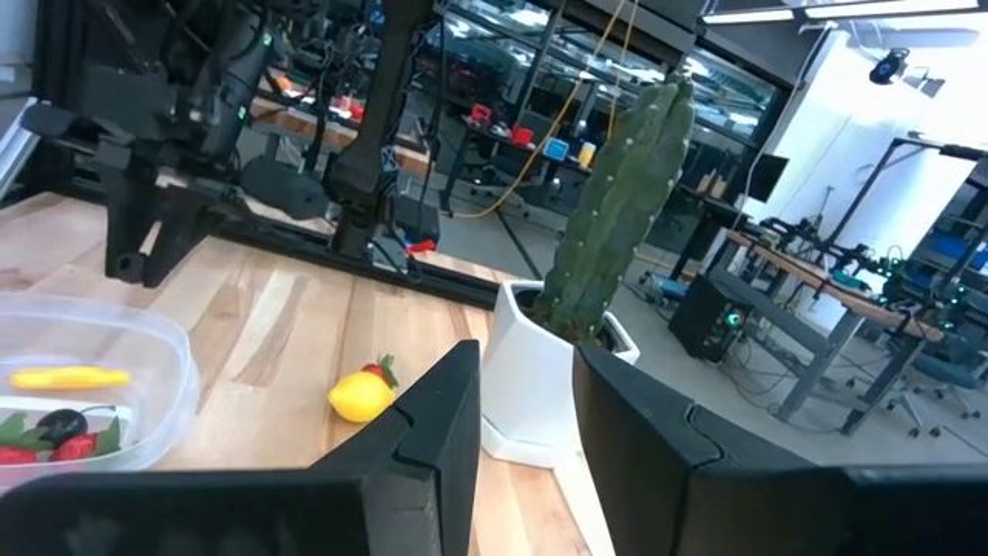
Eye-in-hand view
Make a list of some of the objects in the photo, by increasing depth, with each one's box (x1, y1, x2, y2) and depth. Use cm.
- red strawberry: [49, 432, 97, 462]; 29.5 cm
- dark purple fruit: [37, 409, 88, 448]; 30.3 cm
- yellow plastic object: [9, 366, 131, 389]; 36.1 cm
- clear plastic container: [0, 292, 199, 490]; 38.2 cm
- green cactus: [533, 74, 693, 341]; 39.9 cm
- yellow lemon: [327, 371, 395, 423]; 43.0 cm
- white plant pot: [480, 281, 641, 468]; 45.9 cm
- red strawberry: [361, 354, 398, 389]; 48.6 cm
- wooden workbench: [0, 195, 590, 556]; 51.6 cm
- wooden workbench: [727, 230, 943, 341]; 304.5 cm
- black computer tower: [668, 275, 752, 363]; 347.5 cm
- office chair: [886, 334, 985, 437]; 371.0 cm
- black monitor: [730, 154, 789, 202]; 409.5 cm
- black monitor: [517, 110, 553, 145]; 457.3 cm
- office chair: [471, 111, 551, 219]; 459.7 cm

